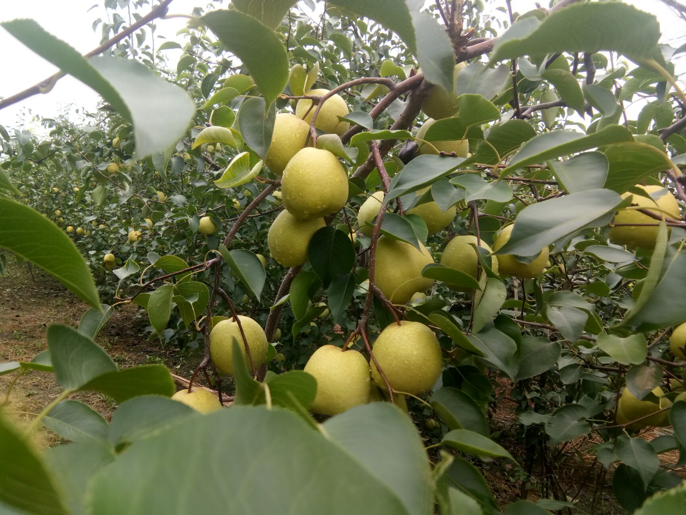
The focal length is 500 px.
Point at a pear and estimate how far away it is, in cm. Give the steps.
Location: (314, 184)
Opposite edges: (305, 219), (322, 150)
Span in pixels = sqrt((322 - 305)**2 + (219 - 150)**2) = 71 px
True span ~ 8.5 cm
Distance = focal length * true span / span in pixels = 500 * 8.5 / 71 = 59.9 cm
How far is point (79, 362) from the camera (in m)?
0.332
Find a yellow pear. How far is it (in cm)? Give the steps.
Location: (338, 379)
Opposite edges: (333, 345), (342, 411)
Span in pixels = sqrt((342 - 333)**2 + (411 - 345)**2) = 67 px
True span ~ 7.0 cm
Distance = focal length * true span / span in pixels = 500 * 7.0 / 67 = 52.2 cm
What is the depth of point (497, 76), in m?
0.637
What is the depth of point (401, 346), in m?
0.525
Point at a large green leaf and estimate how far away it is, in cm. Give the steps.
Location: (559, 221)
Opposite edges: (494, 252), (618, 195)
Span in pixels = sqrt((618 - 494)**2 + (252 - 195)**2) = 136 px
True span ~ 12.1 cm
Distance = focal length * true span / span in pixels = 500 * 12.1 / 136 = 44.5 cm
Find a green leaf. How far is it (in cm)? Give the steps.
Location: (564, 146)
Opposite edges: (501, 173), (628, 130)
Span in pixels = sqrt((628 - 501)**2 + (173 - 130)**2) = 134 px
True span ~ 11.3 cm
Distance = focal length * true span / span in pixels = 500 * 11.3 / 134 = 42.2 cm
